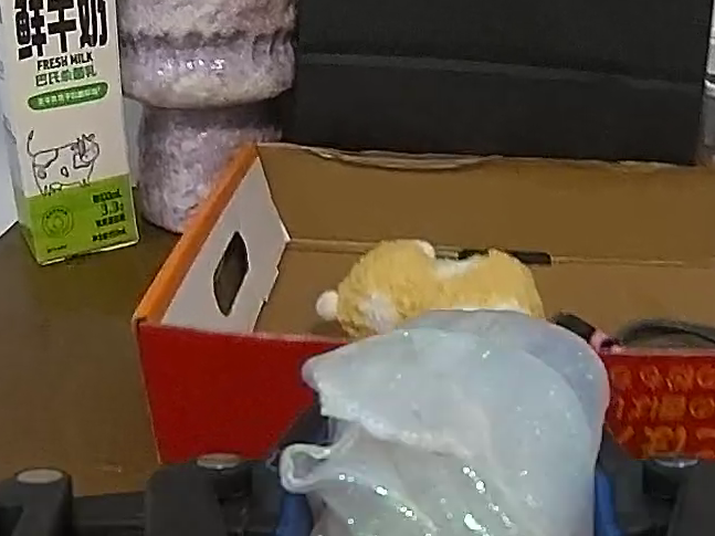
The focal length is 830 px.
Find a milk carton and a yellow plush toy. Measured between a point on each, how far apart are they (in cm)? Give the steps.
Milk carton: pixel (60, 73), depth ≈ 45.9 cm
Yellow plush toy: pixel (433, 286), depth ≈ 38.6 cm
Difference across the image ≈ 26.1 cm
Depth difference = 45.9 − 38.6 = 7.3 cm
Total distance = √(difference across the image² + depth difference²) = √(26.1² + 7.3²) = 27.1 cm
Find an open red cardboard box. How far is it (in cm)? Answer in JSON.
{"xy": [221, 371], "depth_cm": 30.4}
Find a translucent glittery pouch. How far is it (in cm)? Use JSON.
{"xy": [455, 458], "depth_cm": 11.2}
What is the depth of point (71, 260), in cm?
50.2
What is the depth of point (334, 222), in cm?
53.0
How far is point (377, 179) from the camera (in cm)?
51.8
